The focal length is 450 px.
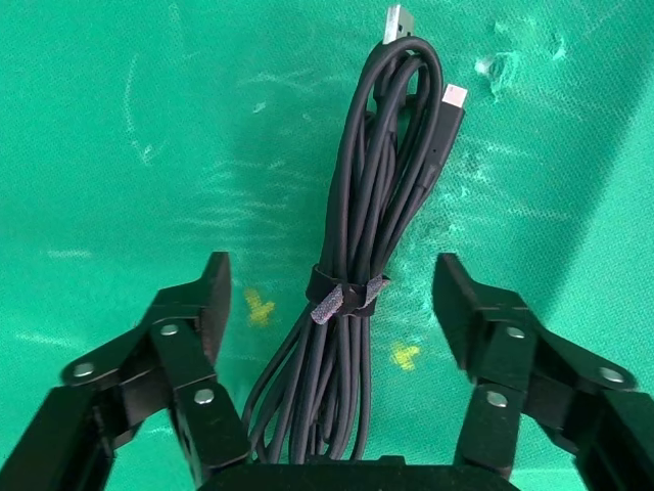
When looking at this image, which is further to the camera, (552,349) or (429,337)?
(429,337)

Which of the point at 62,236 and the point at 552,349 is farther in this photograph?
the point at 62,236

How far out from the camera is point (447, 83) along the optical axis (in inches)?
6.38

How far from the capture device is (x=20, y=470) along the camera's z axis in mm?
72

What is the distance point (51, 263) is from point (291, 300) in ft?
0.336

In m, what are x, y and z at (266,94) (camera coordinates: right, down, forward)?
(-0.023, -0.056, 0.166)

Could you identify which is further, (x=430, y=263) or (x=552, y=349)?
(x=430, y=263)

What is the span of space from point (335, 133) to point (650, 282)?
13.2 cm

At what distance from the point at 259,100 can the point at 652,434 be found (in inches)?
5.88

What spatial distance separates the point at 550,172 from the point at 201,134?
0.431ft

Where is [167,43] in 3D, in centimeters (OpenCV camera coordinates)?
(-6.0, -7.6, 16.4)

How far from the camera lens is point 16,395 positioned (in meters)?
0.193

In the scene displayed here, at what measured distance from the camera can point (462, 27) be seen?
0.159 metres

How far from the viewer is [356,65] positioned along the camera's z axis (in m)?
0.163

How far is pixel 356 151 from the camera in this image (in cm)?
15.2

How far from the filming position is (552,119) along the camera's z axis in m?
0.164

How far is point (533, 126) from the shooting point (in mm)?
164
